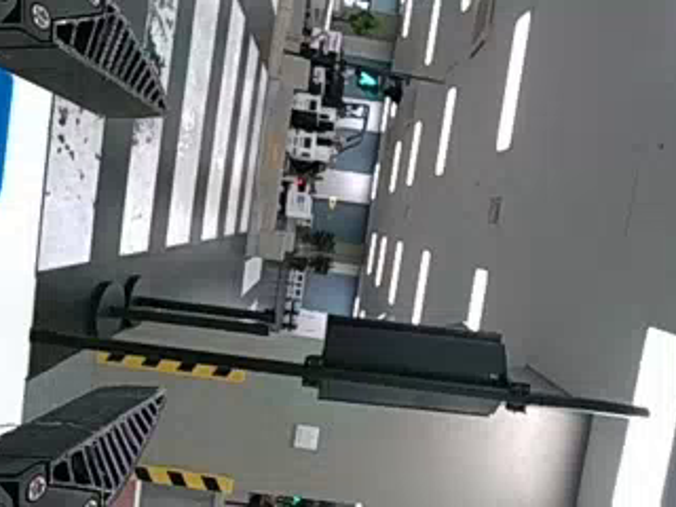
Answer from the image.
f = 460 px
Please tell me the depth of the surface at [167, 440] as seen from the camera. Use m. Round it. about 2.4 m
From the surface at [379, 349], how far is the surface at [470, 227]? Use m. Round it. about 3.5 m
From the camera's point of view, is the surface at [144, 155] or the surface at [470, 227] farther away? the surface at [470, 227]
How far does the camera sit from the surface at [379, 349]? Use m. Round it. about 1.7 m
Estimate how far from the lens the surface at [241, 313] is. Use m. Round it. about 2.7 m
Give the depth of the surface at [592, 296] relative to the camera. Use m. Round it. about 2.6 m
